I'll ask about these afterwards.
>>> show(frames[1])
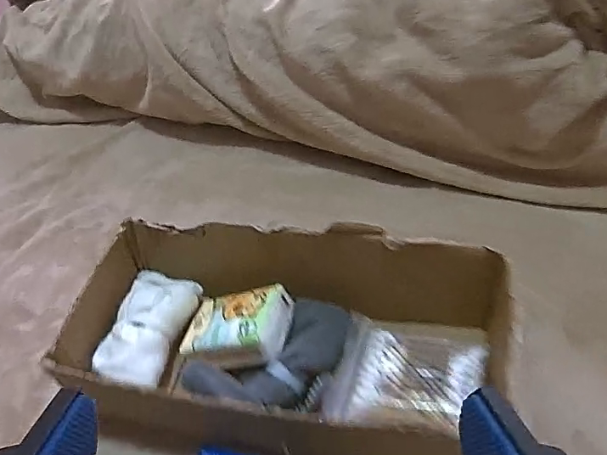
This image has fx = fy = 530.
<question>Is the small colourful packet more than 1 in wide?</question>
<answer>yes</answer>
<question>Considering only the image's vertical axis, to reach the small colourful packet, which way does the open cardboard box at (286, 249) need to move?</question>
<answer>down</answer>
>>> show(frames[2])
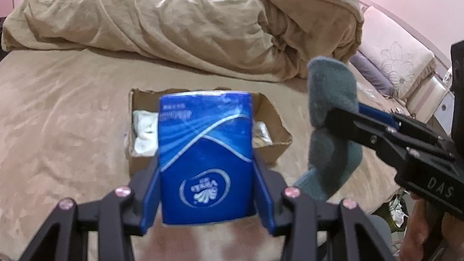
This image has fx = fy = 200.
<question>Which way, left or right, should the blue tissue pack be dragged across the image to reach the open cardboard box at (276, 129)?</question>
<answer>right</answer>
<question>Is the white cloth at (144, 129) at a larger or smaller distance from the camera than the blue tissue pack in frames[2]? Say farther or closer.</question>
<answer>farther</answer>
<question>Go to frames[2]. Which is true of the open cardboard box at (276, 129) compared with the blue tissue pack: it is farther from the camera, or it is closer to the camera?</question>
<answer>farther</answer>
